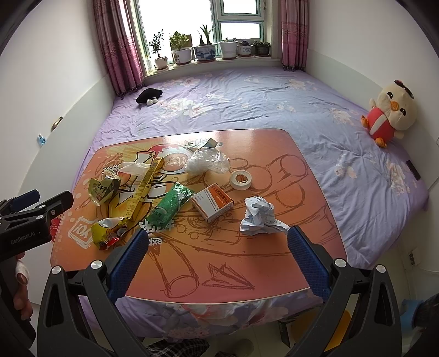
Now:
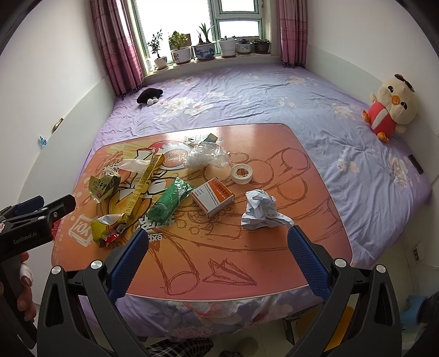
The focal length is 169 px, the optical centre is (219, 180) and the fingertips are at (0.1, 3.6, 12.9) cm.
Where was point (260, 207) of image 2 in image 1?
[259, 214]
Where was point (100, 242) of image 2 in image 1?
[101, 245]
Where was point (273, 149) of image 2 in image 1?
[272, 155]
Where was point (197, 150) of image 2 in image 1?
[198, 155]
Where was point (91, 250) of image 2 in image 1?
[91, 252]
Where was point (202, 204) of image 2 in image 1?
[202, 209]
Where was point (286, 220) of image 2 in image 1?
[284, 228]
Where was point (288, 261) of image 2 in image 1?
[285, 266]
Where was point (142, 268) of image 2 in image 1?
[142, 271]
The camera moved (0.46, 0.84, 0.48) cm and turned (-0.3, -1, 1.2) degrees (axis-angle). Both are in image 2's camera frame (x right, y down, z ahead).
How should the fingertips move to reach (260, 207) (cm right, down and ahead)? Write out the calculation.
Match in image 1: (259, 214)
Lens distortion: small
Without the rotation = (259, 214) rotated by (0.3, 1, -1.2) degrees = (263, 212)
Disparity in y = 212 - 207 = 5 px, too small to triangulate
Estimated depth ≈ 20.3 cm
Right of the camera ≈ 5.1 cm
Down from the camera ≈ 3.3 cm
From the fingertips = (right, down, depth) - fingertips = (5.1, 3.3, 20.3) - (0.1, 3.6, 12.9) = (5.0, -0.3, 7.4) cm
Is that point where the fingertips would close? no
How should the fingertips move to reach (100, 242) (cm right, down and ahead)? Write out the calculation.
Match in image 1: (101, 245)
Lens distortion: too large to triangulate
Estimated depth ≈ 21.2 cm
Right of the camera ≈ -19.3 cm
Down from the camera ≈ 10.1 cm
From the fingertips = (right, down, depth) - fingertips = (-19.3, 10.1, 21.2) - (0.1, 3.6, 12.9) = (-19.4, 6.5, 8.3) cm
Is that point where the fingertips would close? no
